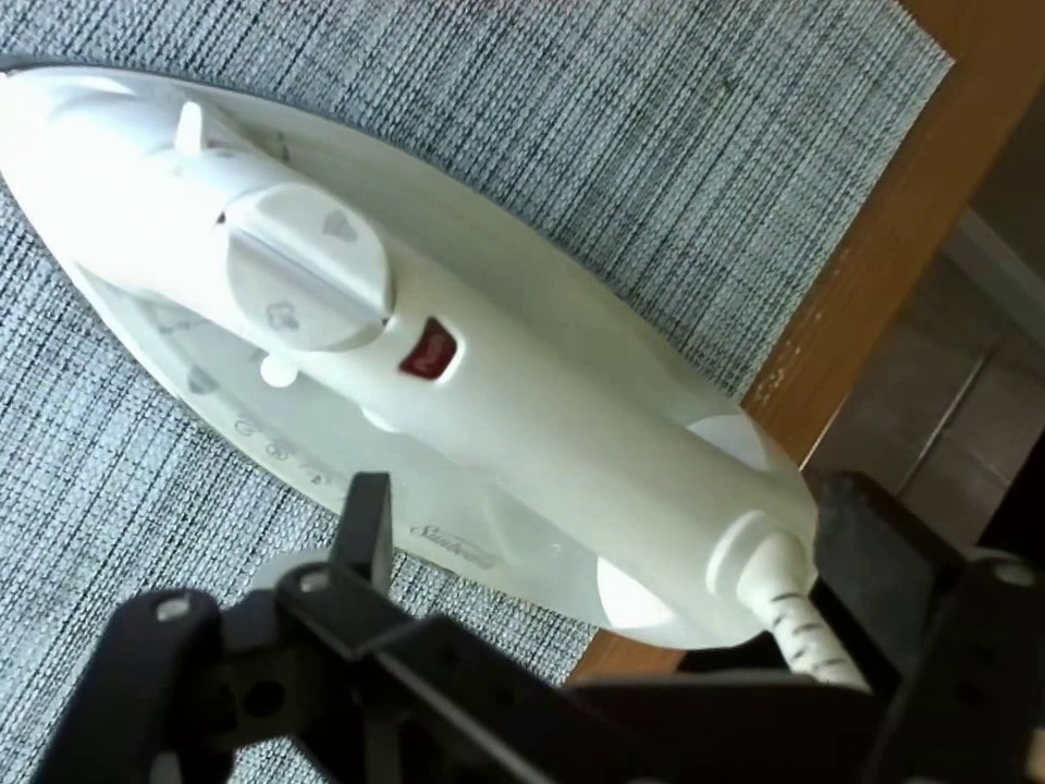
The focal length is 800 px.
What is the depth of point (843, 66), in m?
0.304
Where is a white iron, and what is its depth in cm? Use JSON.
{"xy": [368, 325], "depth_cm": 14.8}
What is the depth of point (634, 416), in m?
0.173
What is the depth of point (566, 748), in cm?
7.5
